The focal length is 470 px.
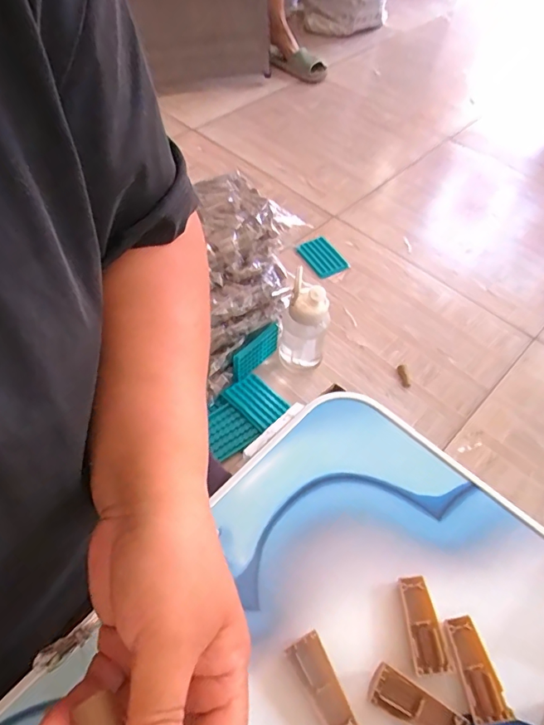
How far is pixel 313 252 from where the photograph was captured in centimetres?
120.0

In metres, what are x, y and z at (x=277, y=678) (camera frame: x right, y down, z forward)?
(0.003, 0.171, 0.255)

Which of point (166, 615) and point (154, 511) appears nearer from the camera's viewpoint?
point (166, 615)

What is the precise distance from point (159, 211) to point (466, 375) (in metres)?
0.89

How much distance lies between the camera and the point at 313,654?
255mm

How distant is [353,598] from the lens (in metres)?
0.28

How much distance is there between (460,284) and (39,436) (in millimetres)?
1151

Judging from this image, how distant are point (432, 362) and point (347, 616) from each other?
852 mm

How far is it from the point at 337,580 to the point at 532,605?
116 mm

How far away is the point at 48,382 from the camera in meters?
0.20

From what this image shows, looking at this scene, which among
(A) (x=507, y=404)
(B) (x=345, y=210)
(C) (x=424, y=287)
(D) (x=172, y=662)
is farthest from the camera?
(B) (x=345, y=210)

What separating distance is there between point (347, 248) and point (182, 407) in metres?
1.04

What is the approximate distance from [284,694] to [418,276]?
1069 millimetres

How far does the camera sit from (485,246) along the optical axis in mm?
1222

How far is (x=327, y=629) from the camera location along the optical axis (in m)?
0.27

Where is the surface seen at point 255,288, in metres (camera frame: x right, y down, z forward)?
(-0.030, -0.138, 0.873)

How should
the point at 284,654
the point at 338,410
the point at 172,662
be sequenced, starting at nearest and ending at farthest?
the point at 172,662, the point at 284,654, the point at 338,410

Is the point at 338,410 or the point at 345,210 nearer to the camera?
the point at 338,410

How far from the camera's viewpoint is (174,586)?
19.2 centimetres

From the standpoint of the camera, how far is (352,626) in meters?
0.27

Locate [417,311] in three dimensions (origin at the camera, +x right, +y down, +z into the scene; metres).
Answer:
(0.340, -0.119, 1.100)

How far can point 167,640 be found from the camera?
0.18 m

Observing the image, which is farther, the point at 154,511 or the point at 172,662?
the point at 154,511
